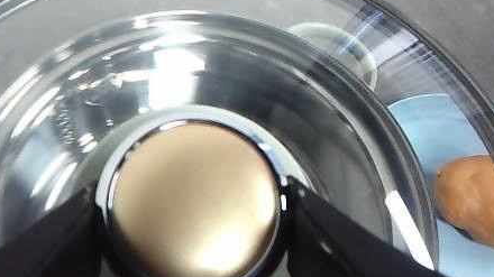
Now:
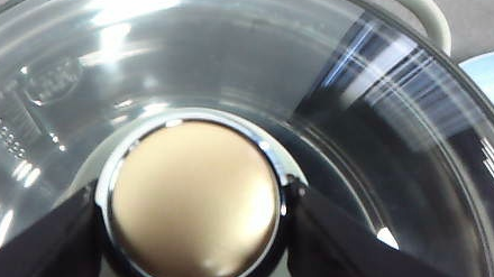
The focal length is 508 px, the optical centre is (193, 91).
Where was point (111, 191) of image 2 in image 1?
moved
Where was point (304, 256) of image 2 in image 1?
on the gripper
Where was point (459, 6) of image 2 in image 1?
hidden
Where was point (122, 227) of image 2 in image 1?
moved
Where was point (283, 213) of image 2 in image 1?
moved
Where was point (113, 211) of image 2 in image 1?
moved
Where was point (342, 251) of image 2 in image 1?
on the gripper
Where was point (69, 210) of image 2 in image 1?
on the gripper
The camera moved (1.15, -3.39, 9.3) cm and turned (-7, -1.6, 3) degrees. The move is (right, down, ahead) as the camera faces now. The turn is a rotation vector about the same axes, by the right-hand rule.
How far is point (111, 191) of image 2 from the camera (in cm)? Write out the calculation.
Same point in image 1: it moved, so can't triangulate
Depth ≈ 11.3 cm
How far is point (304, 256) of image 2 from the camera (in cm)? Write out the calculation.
Same point in image 1: it moves with the camera, so can't triangulate
Depth ≈ 11.6 cm
